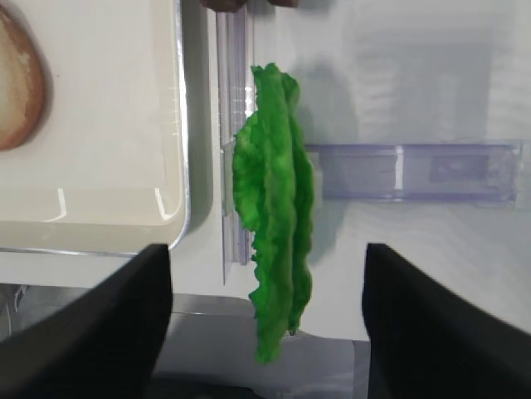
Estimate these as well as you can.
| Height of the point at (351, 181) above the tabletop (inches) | 0 |
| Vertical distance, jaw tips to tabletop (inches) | 5 |
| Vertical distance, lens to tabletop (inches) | 9 |
